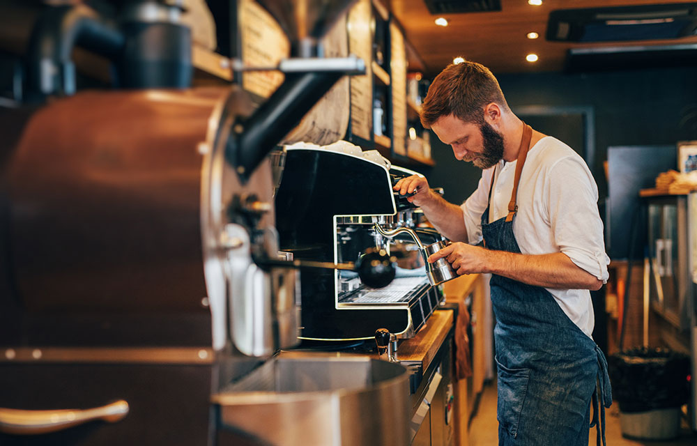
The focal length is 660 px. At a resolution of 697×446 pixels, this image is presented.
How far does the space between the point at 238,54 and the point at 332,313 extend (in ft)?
2.59

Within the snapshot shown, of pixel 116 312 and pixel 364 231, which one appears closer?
pixel 116 312

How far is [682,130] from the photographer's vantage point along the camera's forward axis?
218 inches

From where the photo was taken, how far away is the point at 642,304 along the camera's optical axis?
4910 mm

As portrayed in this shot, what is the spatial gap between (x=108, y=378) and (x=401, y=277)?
1833 mm

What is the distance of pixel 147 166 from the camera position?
2.79ft

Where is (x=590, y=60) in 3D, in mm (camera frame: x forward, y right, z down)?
(5039, 1851, -1242)

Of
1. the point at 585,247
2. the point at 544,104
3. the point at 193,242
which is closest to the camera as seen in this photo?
the point at 193,242

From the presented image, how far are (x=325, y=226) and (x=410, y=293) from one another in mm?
415

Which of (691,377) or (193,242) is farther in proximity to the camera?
(691,377)

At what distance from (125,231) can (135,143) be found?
12 cm

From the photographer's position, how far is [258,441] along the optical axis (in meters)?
0.89

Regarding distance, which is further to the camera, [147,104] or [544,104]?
[544,104]

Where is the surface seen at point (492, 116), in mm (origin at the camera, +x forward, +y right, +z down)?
(2045, 448, -331)

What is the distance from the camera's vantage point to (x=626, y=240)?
17.0 feet

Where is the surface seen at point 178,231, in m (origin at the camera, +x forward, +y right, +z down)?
(0.85, -0.22, 0.01)

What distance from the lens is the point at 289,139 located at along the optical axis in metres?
1.91

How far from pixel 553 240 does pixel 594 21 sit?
2.45 meters

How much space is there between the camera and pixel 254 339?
95cm

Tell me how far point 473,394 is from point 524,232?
2437mm

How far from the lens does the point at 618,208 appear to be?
5203mm

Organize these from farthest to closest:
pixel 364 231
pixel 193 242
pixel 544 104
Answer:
pixel 544 104 > pixel 364 231 > pixel 193 242

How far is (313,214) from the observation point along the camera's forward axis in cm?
193
